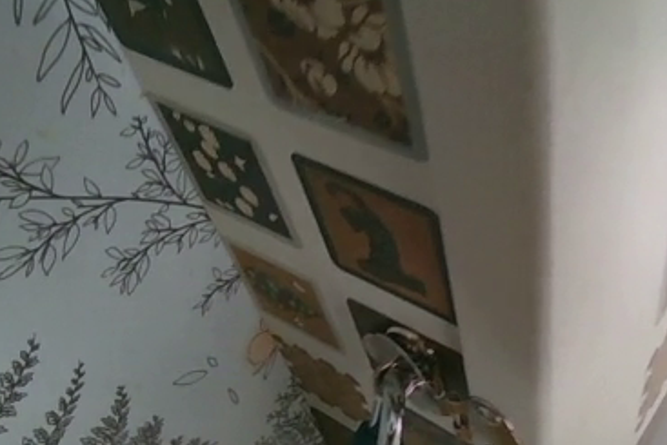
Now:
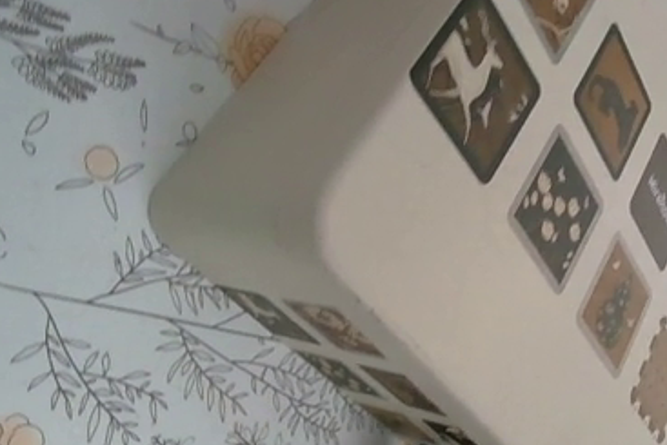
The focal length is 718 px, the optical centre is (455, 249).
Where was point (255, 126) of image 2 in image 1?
out of view
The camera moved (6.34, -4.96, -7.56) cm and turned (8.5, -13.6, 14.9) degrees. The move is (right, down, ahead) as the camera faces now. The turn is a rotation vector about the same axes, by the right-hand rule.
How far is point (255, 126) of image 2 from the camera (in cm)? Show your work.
Same point in image 1: out of view, so can't triangulate
Depth by eye ≈ 19.9 cm
